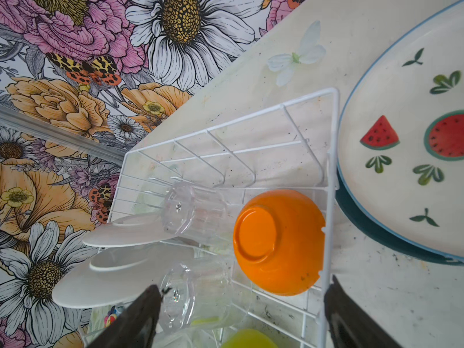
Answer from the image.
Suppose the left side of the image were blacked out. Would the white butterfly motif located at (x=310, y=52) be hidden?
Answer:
no
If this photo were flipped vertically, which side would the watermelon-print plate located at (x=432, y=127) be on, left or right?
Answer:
right
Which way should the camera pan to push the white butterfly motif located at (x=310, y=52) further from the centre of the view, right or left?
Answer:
left
